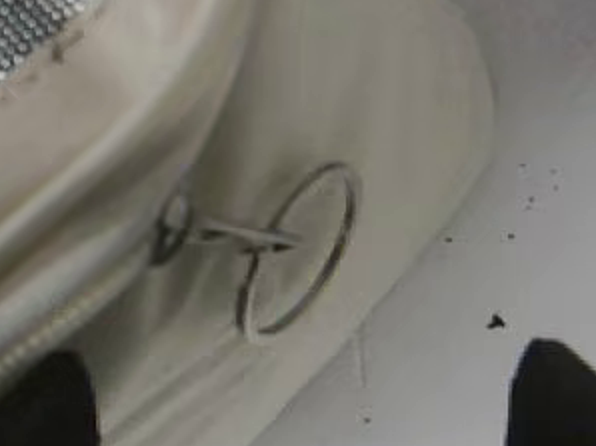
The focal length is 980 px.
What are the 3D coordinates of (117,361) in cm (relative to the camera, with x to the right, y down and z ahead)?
(-2.5, 1.9, 13.4)

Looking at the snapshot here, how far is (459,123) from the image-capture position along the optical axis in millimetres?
193

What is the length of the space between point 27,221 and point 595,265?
12.4cm

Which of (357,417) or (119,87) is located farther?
(357,417)

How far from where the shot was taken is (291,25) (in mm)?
129

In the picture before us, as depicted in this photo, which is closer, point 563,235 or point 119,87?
point 119,87

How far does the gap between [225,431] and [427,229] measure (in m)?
0.06

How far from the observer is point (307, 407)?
0.21 m

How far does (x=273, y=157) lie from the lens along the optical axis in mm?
133

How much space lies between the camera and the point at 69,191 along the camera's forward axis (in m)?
0.11

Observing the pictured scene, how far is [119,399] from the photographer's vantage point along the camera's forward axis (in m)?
0.14

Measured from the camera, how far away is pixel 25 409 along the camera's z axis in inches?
3.98

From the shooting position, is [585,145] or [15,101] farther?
[585,145]

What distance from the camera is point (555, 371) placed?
0.11 metres

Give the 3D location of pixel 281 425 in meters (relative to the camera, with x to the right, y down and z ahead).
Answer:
(-0.004, 0.045, 0.217)

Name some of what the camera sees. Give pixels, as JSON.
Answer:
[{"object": "ring", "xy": [293, 249]}]

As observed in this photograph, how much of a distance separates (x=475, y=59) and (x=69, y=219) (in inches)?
4.58

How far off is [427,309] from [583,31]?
6.6cm
